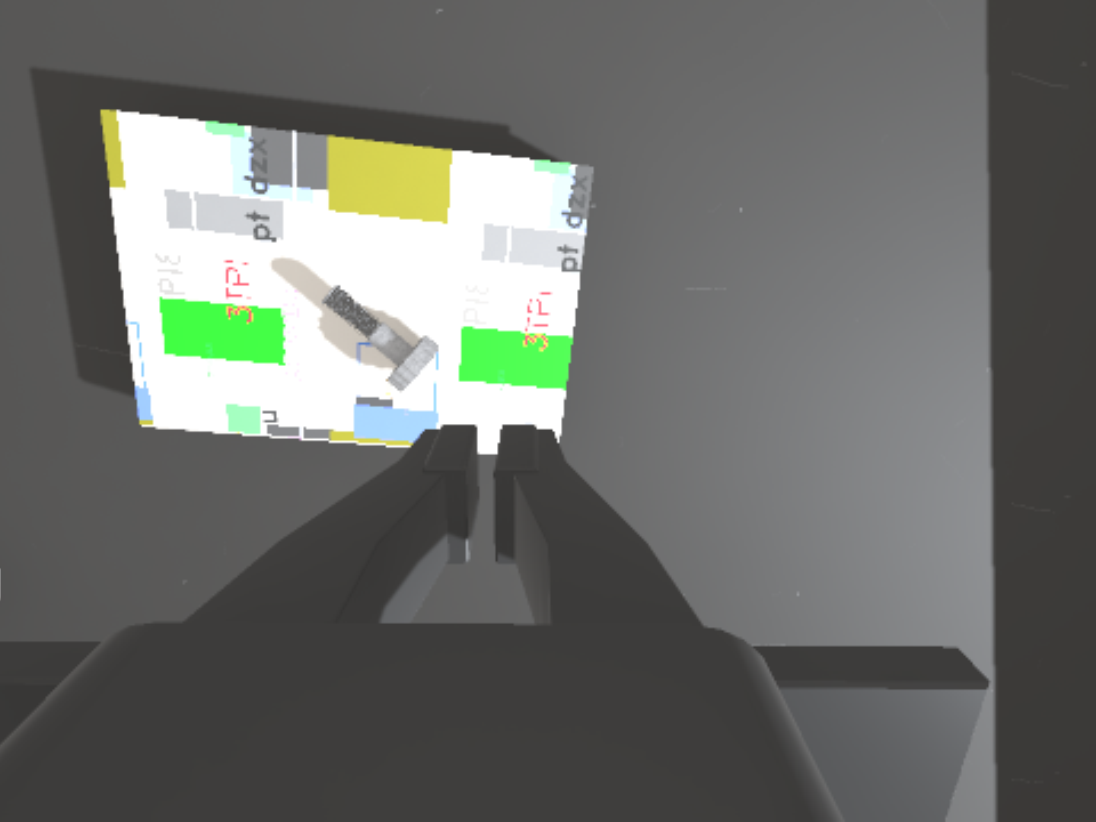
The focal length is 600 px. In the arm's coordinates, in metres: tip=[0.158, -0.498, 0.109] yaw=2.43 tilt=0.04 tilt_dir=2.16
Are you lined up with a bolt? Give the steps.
Bolt: pixel (384, 339)
Going straight down, the gripper lands at: (500, 339)
Gap right in the picture ≈ -0.043 m
Gap up in the picture ≈ 0.004 m
Picture right, in the arm's axes = (cos(yaw), sin(yaw)) = (cos(2.43), sin(2.43)) = (-0.757, 0.653)
Picture up, in the arm's axes = (-sin(yaw), cos(yaw)) = (-0.653, -0.757)
Move = gap right × picture right + gap up × picture up = -0.043 × (-0.757, 0.653) + 0.004 × (-0.653, -0.757) = (0.030, -0.031) m
New position = tip + move = (0.158, -0.498) + (0.030, -0.031) = (0.188, -0.529) m
Distance to move = √(0.030² + (-0.031)²) = 0.043 m
Lined up (within 0.02 m)? 0.043 ≥ 0.02, so no
